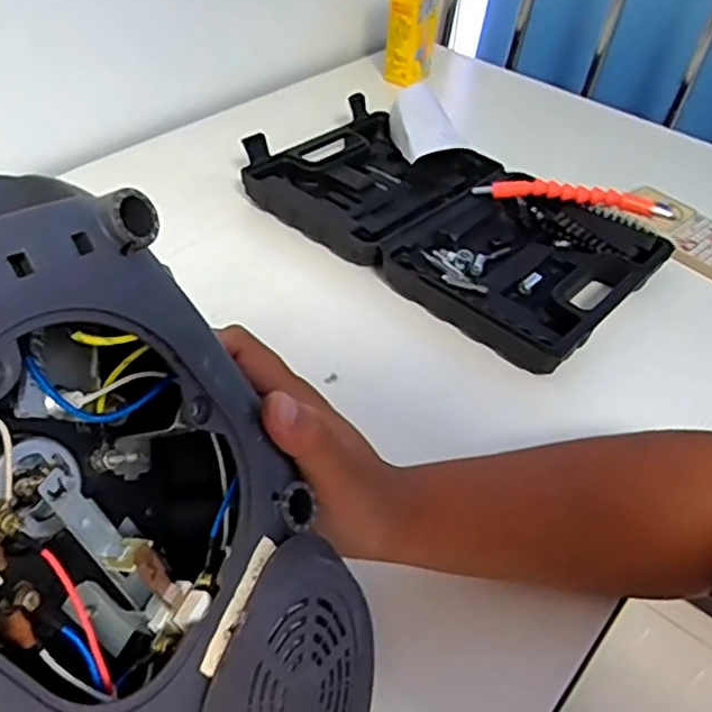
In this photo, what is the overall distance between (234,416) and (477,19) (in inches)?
44.63

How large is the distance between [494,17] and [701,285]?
2.280 feet

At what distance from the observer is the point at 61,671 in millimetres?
202

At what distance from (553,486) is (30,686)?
0.257 m

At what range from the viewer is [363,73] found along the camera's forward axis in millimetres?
913

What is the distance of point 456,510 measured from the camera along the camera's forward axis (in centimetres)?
34.0

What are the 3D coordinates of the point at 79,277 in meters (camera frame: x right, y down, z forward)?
(-0.083, -0.023, 0.202)

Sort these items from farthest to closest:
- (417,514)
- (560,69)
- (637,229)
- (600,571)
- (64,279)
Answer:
1. (560,69)
2. (637,229)
3. (600,571)
4. (417,514)
5. (64,279)

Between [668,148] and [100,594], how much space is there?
2.916 feet

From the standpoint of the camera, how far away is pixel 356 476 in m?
0.291

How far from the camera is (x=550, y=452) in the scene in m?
0.379

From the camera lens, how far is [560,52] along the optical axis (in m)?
1.132

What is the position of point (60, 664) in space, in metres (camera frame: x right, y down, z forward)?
(-0.088, 0.091, 0.203)

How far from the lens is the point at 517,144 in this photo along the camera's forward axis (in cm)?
100.8

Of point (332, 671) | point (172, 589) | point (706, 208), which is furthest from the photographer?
point (706, 208)

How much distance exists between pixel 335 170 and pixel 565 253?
0.759 feet

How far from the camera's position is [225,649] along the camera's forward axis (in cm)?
22.6

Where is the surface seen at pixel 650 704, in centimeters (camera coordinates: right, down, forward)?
(51.3, 60.8, 124.7)

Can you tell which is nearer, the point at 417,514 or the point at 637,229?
the point at 417,514

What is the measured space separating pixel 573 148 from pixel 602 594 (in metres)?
0.738

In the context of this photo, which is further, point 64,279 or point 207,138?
point 207,138

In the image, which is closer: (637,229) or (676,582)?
(676,582)

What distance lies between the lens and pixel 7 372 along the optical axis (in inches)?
7.20
